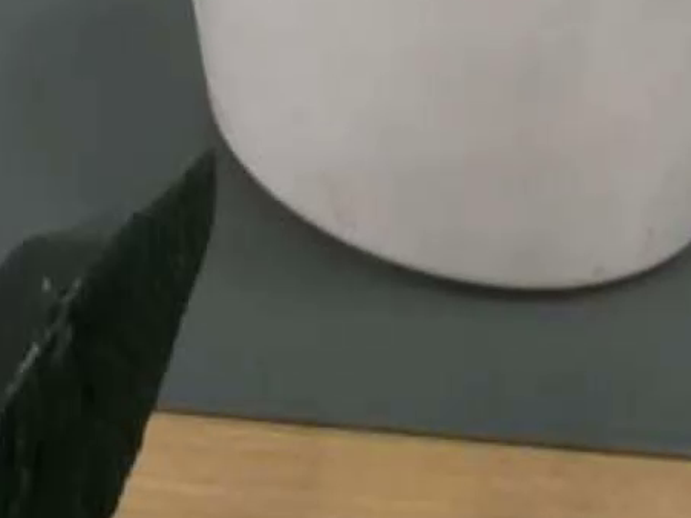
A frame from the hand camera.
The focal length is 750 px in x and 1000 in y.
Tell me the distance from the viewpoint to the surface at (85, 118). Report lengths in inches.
It's roughly 10.0 inches from the lens.
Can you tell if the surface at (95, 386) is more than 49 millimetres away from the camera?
Yep
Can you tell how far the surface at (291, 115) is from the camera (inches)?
It's 8.1 inches away.
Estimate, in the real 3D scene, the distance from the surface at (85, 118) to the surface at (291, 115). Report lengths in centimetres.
roughly 8.3 centimetres
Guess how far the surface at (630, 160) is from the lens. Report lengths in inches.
Somewhere near 7.4 inches.
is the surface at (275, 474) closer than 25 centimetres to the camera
Yep
